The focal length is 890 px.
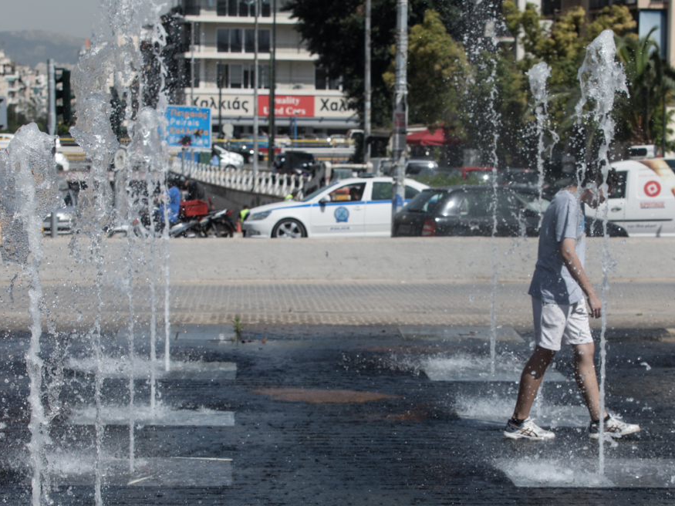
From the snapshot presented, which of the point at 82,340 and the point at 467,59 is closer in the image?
the point at 82,340

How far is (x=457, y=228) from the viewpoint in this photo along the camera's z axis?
14.6m

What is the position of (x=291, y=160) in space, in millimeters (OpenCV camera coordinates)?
(-2540, -5117, 49174)

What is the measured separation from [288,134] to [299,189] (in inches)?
1891

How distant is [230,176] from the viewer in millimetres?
37964

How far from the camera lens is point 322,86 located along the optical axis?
75864mm

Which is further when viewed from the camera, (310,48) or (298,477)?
(310,48)

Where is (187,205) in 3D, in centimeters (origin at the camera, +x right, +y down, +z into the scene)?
(-332, -105, 1987)

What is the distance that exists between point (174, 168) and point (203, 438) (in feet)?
142

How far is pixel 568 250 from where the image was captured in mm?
5184

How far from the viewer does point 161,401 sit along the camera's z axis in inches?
249

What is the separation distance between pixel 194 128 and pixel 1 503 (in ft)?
87.2

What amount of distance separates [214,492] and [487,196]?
1135cm

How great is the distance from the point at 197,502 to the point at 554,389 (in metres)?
3.39

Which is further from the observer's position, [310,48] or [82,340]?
[310,48]

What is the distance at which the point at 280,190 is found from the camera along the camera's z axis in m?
31.9

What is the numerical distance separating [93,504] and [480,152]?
99.6 ft

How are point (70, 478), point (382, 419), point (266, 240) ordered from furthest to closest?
1. point (266, 240)
2. point (382, 419)
3. point (70, 478)

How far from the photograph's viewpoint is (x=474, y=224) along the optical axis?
48.3 ft

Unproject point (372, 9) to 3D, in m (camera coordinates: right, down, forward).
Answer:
(1.53, -10.49, 38.38)

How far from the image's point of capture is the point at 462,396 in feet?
21.5

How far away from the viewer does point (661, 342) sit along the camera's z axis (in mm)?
8713

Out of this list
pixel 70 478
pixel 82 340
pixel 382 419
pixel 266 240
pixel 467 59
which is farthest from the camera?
pixel 467 59
